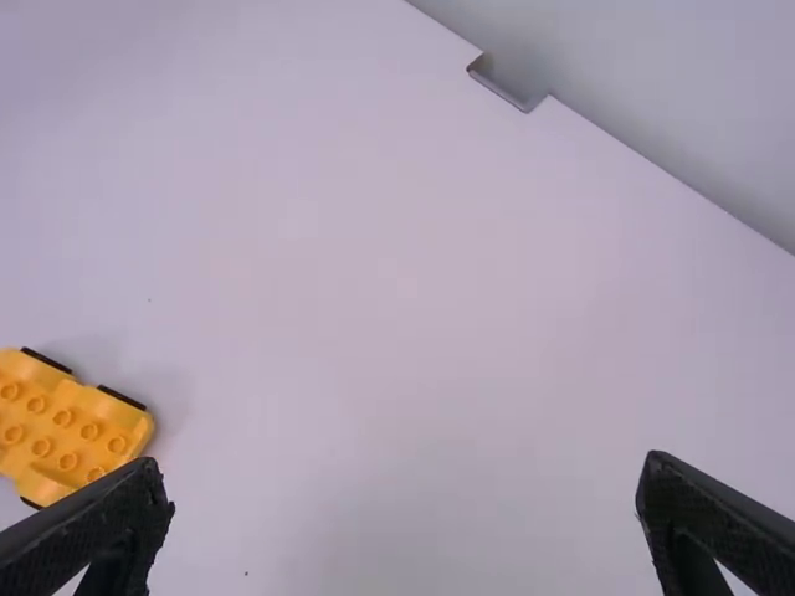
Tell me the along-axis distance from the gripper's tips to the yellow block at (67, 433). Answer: 12 cm
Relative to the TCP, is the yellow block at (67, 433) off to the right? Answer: no
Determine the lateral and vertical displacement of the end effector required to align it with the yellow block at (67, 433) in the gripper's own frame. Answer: left 17 cm, down 9 cm
